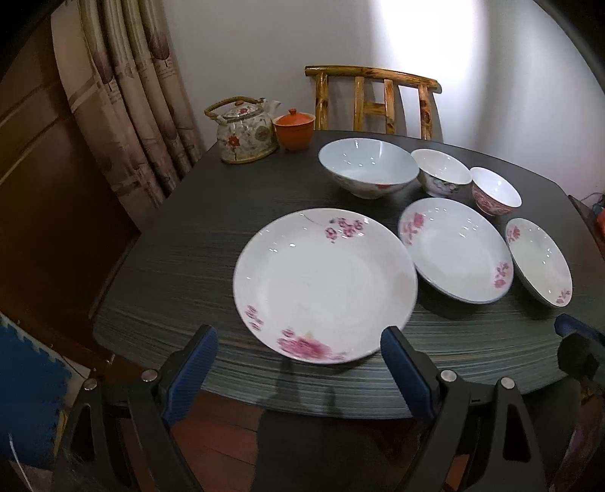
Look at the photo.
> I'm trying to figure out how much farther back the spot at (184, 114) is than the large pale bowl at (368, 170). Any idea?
33.4 cm.
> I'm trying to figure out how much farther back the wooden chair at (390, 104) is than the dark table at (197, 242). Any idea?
21.8 cm.
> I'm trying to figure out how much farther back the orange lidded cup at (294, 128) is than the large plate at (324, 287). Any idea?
15.2 cm.
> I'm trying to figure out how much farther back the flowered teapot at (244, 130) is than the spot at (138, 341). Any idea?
17.0 cm.
